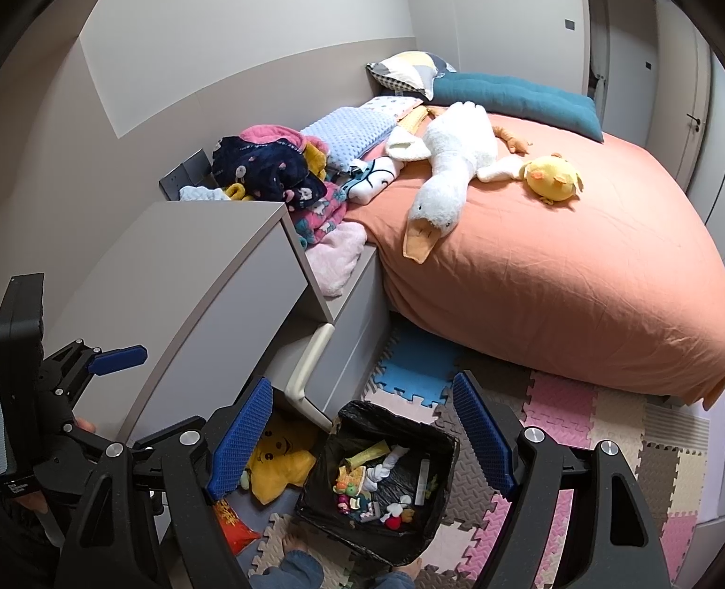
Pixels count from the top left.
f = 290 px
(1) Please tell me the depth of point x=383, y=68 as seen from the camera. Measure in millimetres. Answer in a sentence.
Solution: Point x=383, y=68 lies at roughly 1324 mm from the camera.
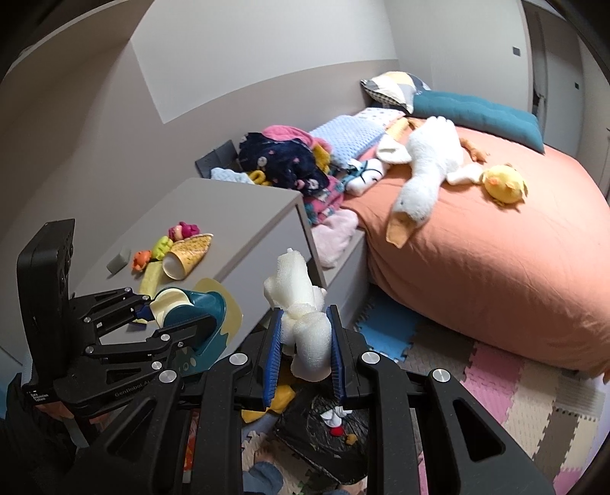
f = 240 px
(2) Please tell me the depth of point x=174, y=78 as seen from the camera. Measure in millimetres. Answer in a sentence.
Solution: Point x=174, y=78 lies at roughly 510 mm from the camera.
